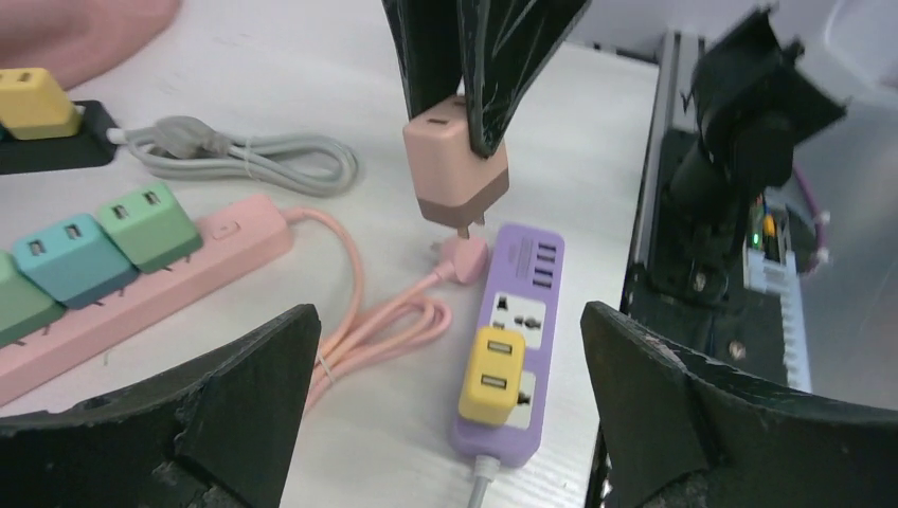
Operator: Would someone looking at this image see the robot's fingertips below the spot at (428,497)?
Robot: no
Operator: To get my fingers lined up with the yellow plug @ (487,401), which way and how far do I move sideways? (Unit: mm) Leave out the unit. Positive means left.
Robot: -17
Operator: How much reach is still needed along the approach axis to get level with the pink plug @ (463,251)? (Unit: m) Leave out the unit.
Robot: 0.125
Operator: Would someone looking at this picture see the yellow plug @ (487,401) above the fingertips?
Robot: no
